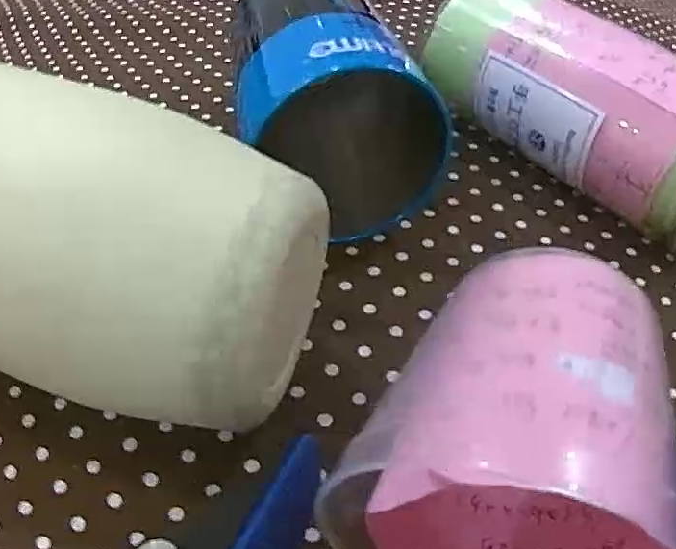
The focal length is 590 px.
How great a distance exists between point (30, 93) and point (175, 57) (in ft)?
0.620

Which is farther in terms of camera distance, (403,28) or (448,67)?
(403,28)

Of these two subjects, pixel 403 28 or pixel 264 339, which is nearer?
pixel 264 339

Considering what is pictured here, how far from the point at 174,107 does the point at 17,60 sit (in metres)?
0.140

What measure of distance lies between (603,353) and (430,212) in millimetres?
123

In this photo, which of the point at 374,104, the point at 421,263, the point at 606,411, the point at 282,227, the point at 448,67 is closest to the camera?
the point at 606,411

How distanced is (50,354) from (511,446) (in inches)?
3.77

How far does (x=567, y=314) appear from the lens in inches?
4.19

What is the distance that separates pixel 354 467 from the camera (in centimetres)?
9.4

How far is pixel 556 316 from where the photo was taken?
106 mm

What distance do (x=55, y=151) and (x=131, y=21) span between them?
268 millimetres

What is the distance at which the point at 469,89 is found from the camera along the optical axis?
0.734 ft

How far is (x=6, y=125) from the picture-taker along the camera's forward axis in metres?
0.117

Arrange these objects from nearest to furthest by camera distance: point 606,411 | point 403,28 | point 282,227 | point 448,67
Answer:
point 606,411, point 282,227, point 448,67, point 403,28

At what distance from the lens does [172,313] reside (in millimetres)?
109

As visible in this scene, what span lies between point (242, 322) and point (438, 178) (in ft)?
0.343

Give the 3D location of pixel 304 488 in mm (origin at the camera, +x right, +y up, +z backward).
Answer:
(-8, -39, -104)

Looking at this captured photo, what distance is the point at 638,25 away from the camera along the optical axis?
0.385 m

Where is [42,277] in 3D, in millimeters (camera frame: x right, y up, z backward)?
(-61, 0, -111)

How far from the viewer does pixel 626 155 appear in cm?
18.0

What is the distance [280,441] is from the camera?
5.91 inches

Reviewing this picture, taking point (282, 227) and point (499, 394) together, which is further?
point (282, 227)

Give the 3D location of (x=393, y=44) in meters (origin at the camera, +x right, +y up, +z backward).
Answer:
(0.015, 0.073, -0.180)
